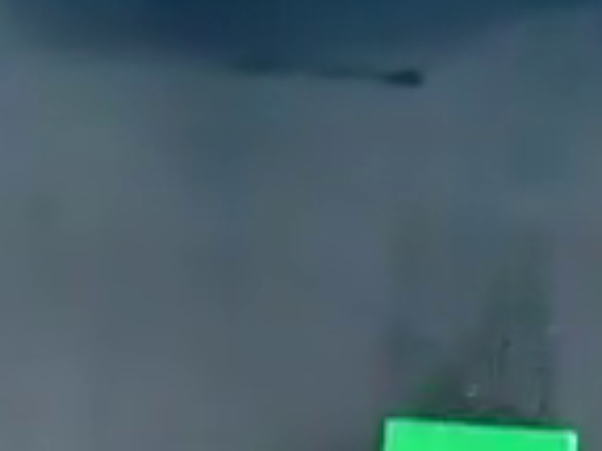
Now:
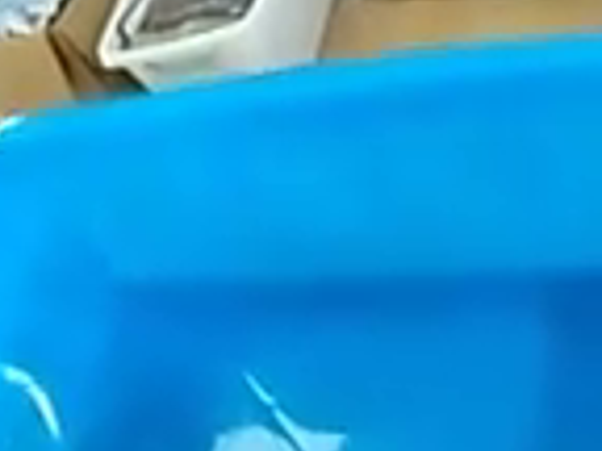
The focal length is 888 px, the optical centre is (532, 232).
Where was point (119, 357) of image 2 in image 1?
out of view
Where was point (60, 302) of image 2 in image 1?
out of view
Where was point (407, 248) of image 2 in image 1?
out of view
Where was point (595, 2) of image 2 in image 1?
out of view
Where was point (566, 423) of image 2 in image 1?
out of view
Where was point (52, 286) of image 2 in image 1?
out of view
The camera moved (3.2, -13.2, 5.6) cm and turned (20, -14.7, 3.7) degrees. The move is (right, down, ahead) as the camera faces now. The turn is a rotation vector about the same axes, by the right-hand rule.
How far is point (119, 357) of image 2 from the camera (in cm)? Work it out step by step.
Same point in image 1: out of view, so can't triangulate
Depth ~ 22.8 cm
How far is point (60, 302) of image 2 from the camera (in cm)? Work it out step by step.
Same point in image 1: out of view, so can't triangulate
Depth ~ 22.5 cm
